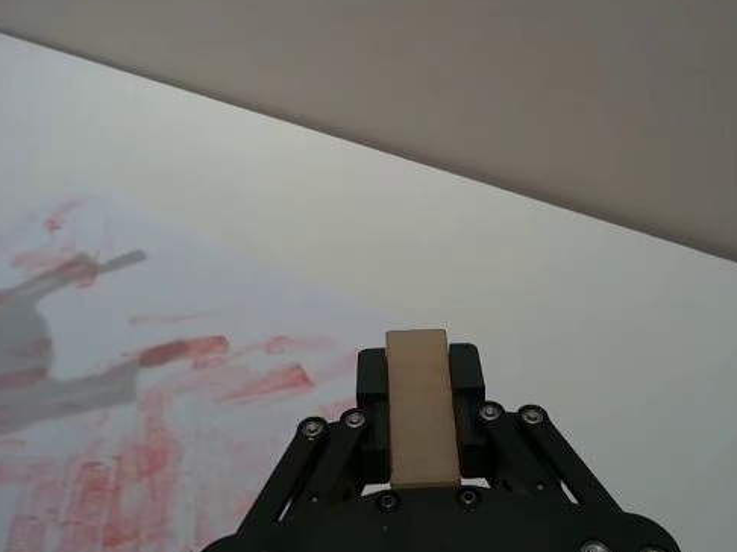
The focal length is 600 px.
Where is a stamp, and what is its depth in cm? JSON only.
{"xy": [422, 407], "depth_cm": 14.7}
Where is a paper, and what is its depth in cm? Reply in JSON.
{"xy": [87, 455], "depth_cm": 24.4}
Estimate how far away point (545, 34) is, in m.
0.37
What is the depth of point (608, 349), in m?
0.29
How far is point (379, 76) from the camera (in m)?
0.44
